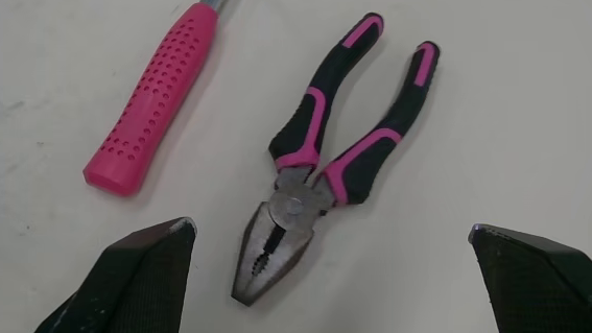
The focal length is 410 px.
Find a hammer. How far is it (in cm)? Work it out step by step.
Position in the image: (117, 168)
Opposite edges: (154, 55), (194, 80)
Size in the image = √((194 - 154)² + (80 - 55)²) = 47 px
True size ≈ 2.1 cm
Depth = focal length · true size / size in the image = 410 · 2.1 / 47 = 18.3 cm
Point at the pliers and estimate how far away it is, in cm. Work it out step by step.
Position in the image: (279, 231)
Opposite edges: (277, 135), (368, 192)
Size in the image = √((368 - 277)² + (192 - 135)²) = 107 px
True size ≈ 4.8 cm
Depth = focal length · true size / size in the image = 410 · 4.8 / 107 = 18.4 cm
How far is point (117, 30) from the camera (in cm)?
21.0
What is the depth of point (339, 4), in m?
0.23
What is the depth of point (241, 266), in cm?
16.6
